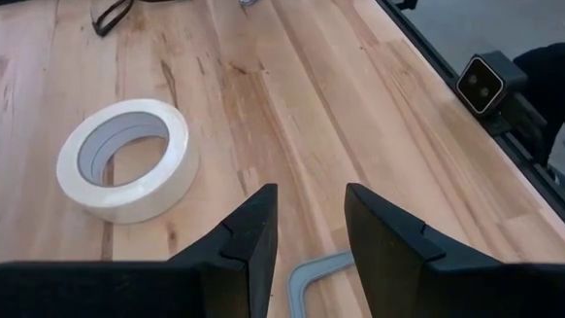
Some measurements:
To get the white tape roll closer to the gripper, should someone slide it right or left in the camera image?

right

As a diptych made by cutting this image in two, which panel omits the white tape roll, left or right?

right

